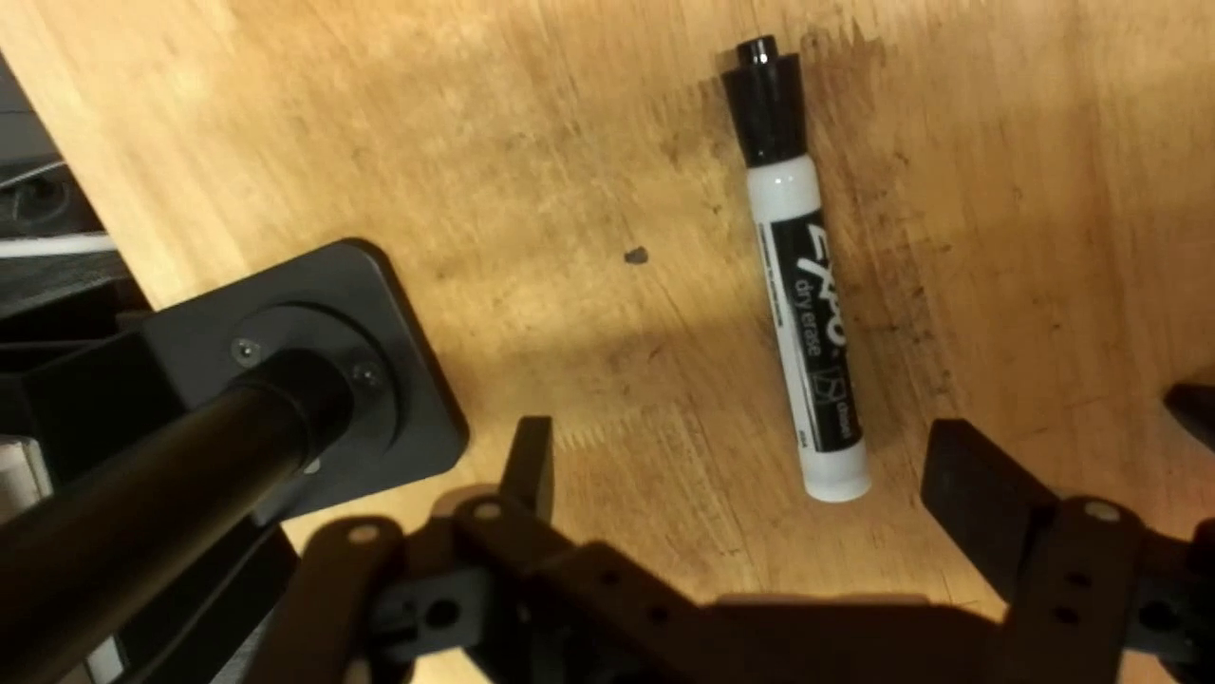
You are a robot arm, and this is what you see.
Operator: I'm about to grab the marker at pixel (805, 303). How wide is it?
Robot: 1.6 cm
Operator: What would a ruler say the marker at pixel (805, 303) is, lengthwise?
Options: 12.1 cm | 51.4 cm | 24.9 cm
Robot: 12.1 cm
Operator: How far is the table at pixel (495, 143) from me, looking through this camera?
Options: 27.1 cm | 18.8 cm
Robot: 18.8 cm
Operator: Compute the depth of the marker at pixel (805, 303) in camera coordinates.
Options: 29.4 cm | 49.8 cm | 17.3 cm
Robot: 17.3 cm
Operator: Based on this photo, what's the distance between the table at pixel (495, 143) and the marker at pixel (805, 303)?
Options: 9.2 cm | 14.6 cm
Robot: 9.2 cm
